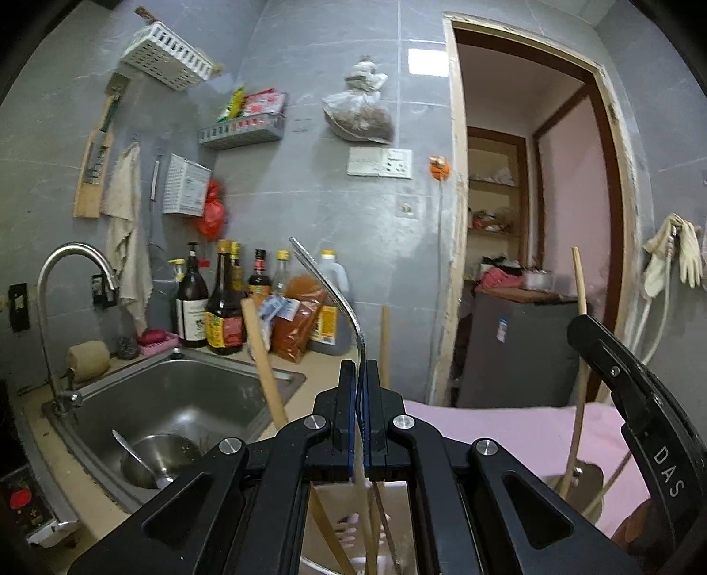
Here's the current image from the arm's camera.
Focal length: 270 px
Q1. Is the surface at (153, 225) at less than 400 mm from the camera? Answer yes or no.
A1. No

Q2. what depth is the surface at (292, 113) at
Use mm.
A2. 665

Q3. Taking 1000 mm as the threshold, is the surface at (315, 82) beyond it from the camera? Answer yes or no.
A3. No

